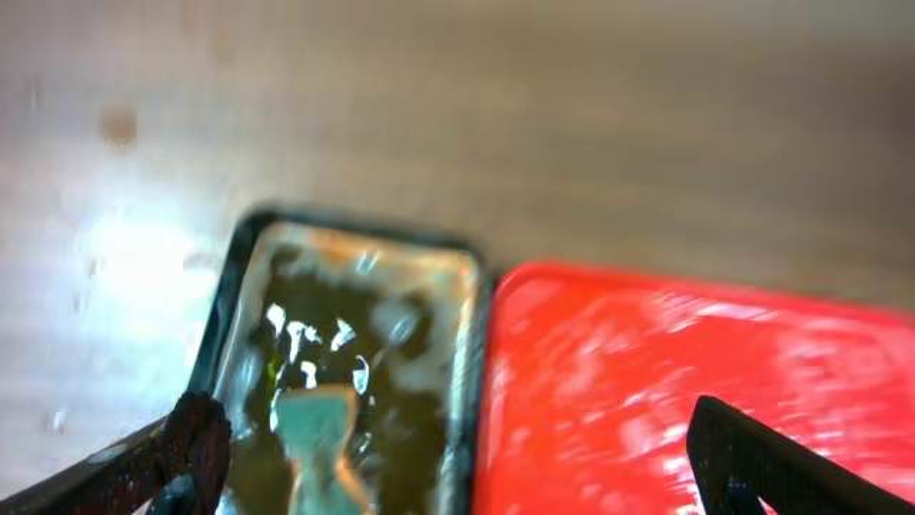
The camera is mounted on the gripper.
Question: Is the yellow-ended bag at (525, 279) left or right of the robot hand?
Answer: yellow-ended bag not found

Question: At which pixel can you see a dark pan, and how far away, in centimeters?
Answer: (358, 329), 35 centimeters

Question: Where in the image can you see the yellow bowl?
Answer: not in this picture

